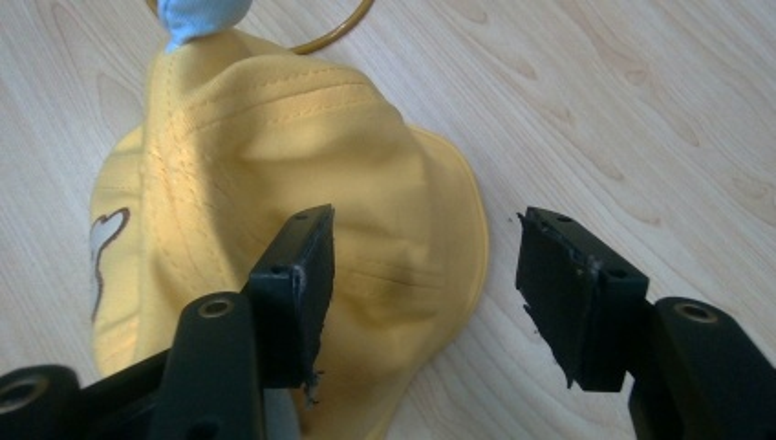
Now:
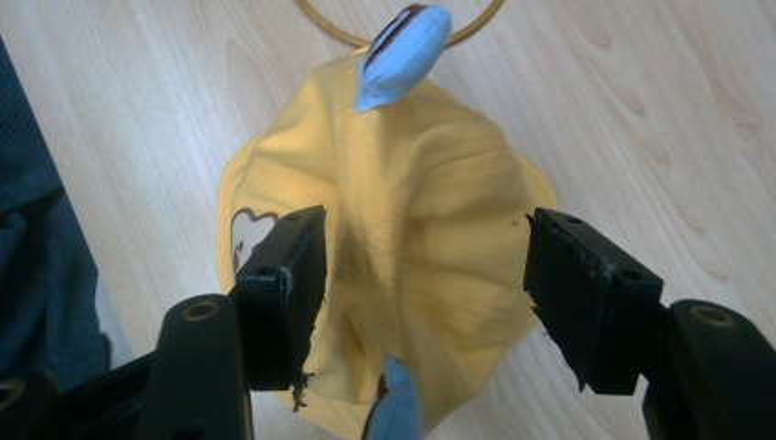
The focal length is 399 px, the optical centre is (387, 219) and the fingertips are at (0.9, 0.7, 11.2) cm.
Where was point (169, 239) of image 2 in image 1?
[42, 290]
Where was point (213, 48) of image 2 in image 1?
[81, 83]
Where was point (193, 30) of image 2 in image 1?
[58, 69]
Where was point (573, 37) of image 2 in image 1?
[450, 18]
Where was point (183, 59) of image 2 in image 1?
[49, 98]
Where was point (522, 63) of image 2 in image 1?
[405, 48]
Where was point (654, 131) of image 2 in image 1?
[549, 91]
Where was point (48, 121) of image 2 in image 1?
out of view
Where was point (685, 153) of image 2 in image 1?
[584, 106]
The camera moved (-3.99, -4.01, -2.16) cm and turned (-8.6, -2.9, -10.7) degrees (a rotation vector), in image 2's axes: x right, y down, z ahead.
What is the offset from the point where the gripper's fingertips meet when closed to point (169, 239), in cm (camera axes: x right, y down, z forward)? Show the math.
Match in image 1: (42, 290)
Lens distortion: small
Without the rotation = (42, 290) rotated by (8.6, 2.9, 10.7) degrees = (75, 168)
Disparity in x = 75 - 169 = -94 px
Pixels from centre = 75 - 387 = -312 px
Depth = (focal length · move right - pixels from centre · move ahead) / disparity = (399 · (-3.99) - (-312) · (-2.16)) / (-94) = (-1592.01 - 673.92) / (-94) = -2265.93 / (-94) = 24.1 cm
Right of the camera = (x - centre x) · depth / focal length = (169 - 387) · 24.1 / 399 = -13.2 cm
Down from the camera = (y - centre y) · depth / focal length = (239 - 219) · 24.1 / 399 = 1.2 cm
From the fingertips = (right, down, depth) - fingertips = (-13.2, 1.2, 24.1) - (0.9, 0.7, 11.2) = (-14.1, 0.5, 12.9) cm
Would the fingertips close on that exact spot? no
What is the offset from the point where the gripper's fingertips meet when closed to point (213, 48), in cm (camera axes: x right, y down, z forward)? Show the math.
Match in image 1: (81, 83)
Lens distortion: small
Without the rotation = (81, 83) rotated by (8.6, 2.9, 10.7) degrees = (127, -38)
Disparity in x = 127 - 213 = -86 px
Pixels from centre = 127 - 387 = -260 px
Depth = (focal length · move right - pixels from centre · move ahead) / disparity = (399 · (-3.99) - (-260) · (-2.16)) / (-86) = (-1592.01 - 561.6) / (-86) = -2153.61 / (-86) = 25.0 cm
Right of the camera = (x - centre x) · depth / focal length = (213 - 387) · 25.0 / 399 = -10.9 cm
Down from the camera = (y - centre y) · depth / focal length = (48 - 219) · 25.0 / 399 = -10.7 cm
From the fingertips = (right, down, depth) - fingertips = (-10.9, -10.7, 25.0) - (0.9, 0.7, 11.2) = (-11.8, -11.4, 13.8) cm
Would the fingertips close on that exact spot? no
